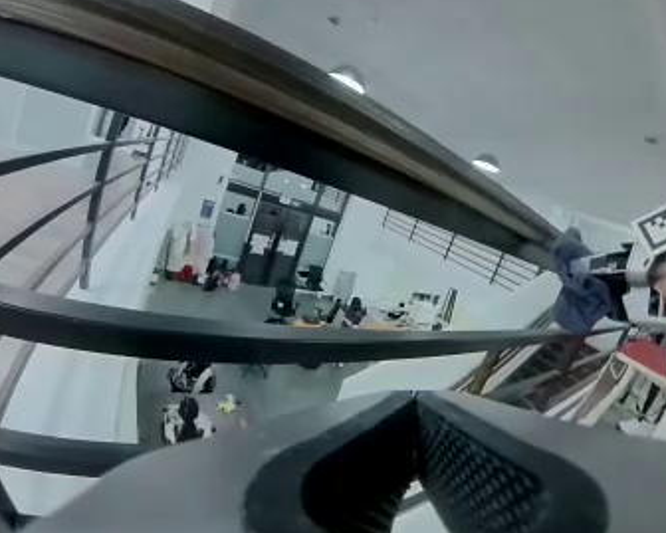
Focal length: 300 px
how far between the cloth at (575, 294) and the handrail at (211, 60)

525 millimetres.

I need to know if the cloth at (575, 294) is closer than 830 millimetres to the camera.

Yes.

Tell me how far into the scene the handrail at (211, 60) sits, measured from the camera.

189 millimetres.

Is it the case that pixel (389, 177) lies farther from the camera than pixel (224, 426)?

No.

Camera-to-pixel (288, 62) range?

210 millimetres.

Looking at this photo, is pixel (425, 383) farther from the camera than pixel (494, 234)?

Yes.

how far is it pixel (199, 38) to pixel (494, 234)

423 millimetres.

